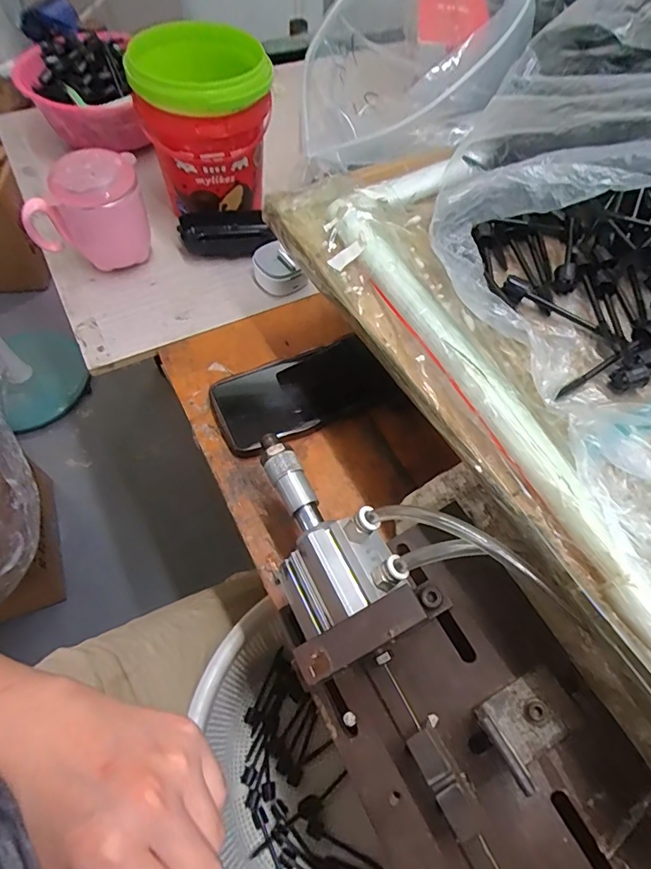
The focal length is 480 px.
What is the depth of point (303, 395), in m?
0.428
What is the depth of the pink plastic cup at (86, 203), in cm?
47.7
